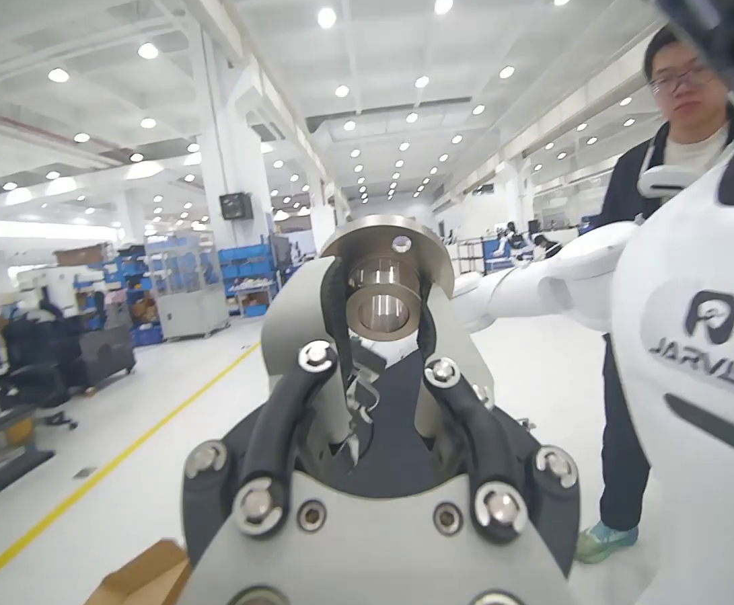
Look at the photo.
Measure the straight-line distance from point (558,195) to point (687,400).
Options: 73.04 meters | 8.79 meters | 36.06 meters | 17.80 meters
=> 8.79 meters
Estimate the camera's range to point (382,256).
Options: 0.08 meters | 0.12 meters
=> 0.12 meters
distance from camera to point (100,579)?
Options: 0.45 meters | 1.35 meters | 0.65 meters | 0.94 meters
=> 1.35 meters
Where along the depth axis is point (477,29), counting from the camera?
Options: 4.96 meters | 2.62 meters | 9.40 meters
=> 4.96 meters
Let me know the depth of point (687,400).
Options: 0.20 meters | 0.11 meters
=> 0.20 meters
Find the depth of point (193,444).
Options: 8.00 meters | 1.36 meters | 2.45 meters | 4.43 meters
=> 2.45 meters
